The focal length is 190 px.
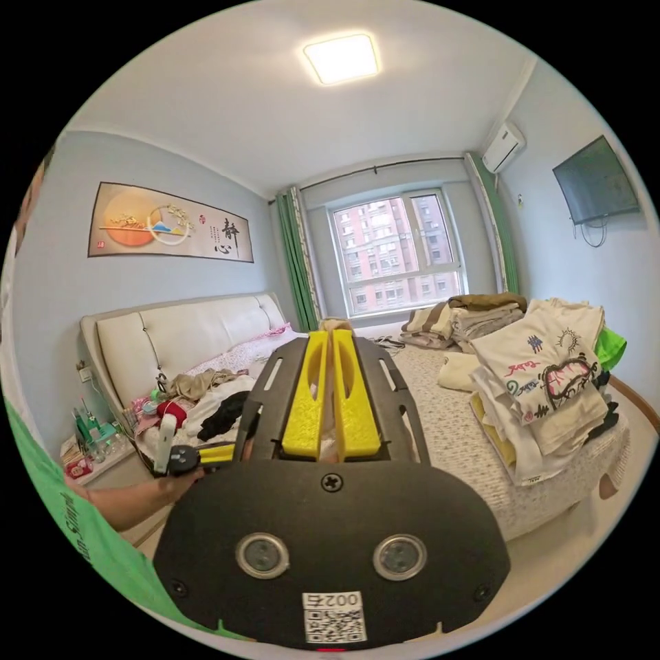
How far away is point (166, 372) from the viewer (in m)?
1.11

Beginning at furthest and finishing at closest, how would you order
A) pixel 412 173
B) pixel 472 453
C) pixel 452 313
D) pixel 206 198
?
1. pixel 412 173
2. pixel 206 198
3. pixel 452 313
4. pixel 472 453

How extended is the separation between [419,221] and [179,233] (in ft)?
11.51

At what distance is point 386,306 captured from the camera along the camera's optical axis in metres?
3.35

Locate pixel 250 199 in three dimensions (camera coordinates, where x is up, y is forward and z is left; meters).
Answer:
(2.256, 2.596, 1.368)

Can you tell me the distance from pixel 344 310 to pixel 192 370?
2.54 meters

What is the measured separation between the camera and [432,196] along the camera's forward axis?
103.93 inches

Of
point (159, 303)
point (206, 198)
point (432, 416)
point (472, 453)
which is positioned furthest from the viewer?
point (206, 198)

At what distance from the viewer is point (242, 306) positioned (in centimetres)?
214.5

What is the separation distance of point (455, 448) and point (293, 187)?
12.643 ft

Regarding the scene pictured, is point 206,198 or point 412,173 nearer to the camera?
point 206,198

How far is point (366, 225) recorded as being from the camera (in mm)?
3070

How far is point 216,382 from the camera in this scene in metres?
1.06

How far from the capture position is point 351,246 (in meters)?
3.23

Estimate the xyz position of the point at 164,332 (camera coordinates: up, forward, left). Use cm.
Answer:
(2.1, 119.7, 133.2)

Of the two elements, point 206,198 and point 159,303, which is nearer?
point 159,303

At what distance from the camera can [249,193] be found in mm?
2582

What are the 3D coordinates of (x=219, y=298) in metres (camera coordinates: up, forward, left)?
(0.416, 1.950, 1.274)

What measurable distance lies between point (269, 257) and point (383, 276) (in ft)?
6.53

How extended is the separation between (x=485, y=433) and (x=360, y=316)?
2.91 meters

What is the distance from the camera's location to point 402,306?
128.07 inches

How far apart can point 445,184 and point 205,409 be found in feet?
13.75

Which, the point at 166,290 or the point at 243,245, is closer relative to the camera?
the point at 166,290
